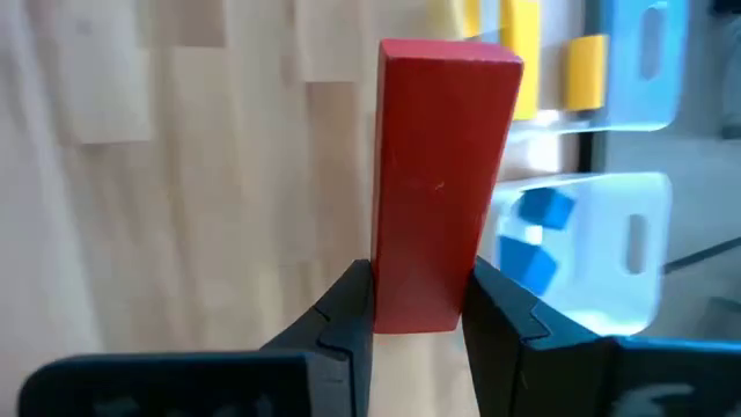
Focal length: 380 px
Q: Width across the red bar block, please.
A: 2.5 centimeters
